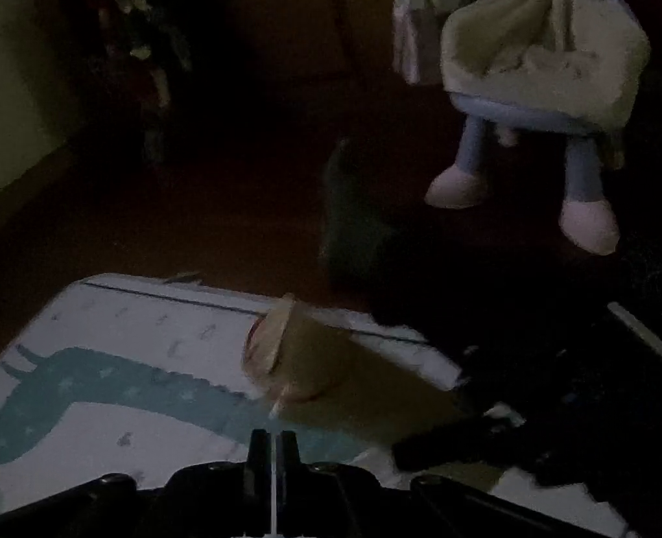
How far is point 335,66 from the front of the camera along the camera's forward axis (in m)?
1.160

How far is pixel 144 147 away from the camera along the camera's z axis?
1.364m

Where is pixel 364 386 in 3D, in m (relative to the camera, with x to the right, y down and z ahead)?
(0.014, 0.047, 0.189)

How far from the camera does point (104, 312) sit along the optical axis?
0.795m

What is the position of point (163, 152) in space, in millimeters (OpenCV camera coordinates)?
(-481, -352, 1340)

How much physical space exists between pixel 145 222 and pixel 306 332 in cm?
95.0

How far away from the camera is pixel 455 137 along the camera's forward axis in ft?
3.321

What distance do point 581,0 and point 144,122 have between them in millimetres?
1184

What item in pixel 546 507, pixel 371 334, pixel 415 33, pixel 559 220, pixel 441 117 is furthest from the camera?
pixel 441 117

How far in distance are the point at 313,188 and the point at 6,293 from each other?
0.753 m

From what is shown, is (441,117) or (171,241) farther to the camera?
(441,117)

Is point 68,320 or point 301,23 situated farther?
point 301,23

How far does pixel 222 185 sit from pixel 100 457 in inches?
27.57

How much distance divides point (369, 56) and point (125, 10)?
0.633m

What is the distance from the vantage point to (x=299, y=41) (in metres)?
1.152

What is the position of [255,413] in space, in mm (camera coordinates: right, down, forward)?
(-89, 173, 559)

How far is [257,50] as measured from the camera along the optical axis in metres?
1.208

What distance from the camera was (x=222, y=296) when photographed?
0.754 metres

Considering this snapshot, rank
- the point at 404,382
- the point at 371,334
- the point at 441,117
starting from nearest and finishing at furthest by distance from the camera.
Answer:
the point at 404,382
the point at 371,334
the point at 441,117

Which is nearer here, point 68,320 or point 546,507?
point 546,507

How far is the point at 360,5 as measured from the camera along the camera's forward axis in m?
1.021

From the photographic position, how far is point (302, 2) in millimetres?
1071
